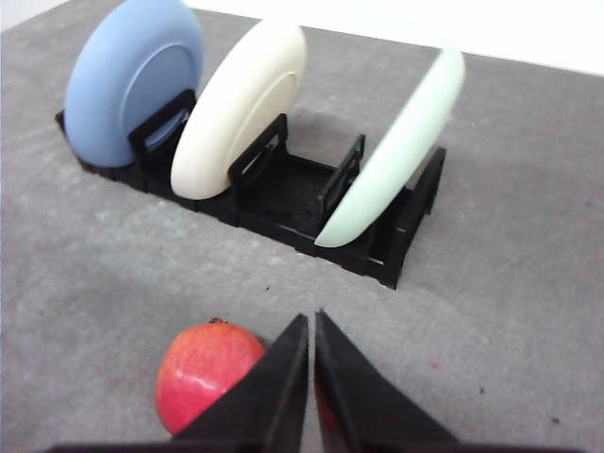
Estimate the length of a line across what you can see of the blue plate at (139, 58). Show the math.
Real size ~ 9.7 cm
Edges: (87, 41), (161, 106)
Apparent size = sqrt((161 - 87)**2 + (106 - 41)**2) = 98 px
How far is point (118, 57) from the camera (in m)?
0.368
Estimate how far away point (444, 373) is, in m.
0.335
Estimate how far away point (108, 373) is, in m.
0.345
